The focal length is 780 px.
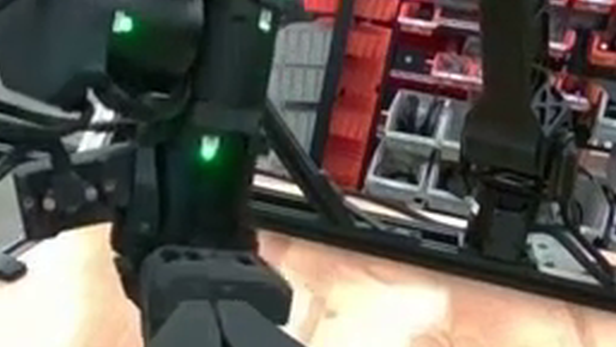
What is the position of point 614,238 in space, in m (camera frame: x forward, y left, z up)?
(2.128, -0.738, -0.164)

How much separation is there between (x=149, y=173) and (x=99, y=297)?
0.690 ft

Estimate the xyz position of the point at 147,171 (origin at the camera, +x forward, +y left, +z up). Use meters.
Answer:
(0.339, 0.071, 0.001)

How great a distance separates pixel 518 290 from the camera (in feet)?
2.290

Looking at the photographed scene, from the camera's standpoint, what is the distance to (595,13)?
205.1 centimetres

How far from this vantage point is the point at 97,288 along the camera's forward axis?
1.744 feet

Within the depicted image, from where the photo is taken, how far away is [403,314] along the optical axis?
1.973ft

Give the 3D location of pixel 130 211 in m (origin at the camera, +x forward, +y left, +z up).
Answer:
(0.340, 0.080, -0.017)

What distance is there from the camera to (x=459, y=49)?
2.242 meters

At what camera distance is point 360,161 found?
238.8 centimetres

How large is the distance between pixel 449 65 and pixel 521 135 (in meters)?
1.589

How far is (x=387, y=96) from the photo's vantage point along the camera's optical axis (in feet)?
7.720

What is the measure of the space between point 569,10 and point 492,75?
1.522 meters

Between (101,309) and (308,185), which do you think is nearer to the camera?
(101,309)

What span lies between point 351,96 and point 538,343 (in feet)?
6.134

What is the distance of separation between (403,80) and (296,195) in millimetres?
1594

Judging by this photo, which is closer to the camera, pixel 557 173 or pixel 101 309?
pixel 101 309

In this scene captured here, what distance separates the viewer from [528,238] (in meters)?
0.724

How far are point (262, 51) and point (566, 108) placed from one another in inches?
16.06

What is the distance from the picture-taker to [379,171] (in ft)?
7.377
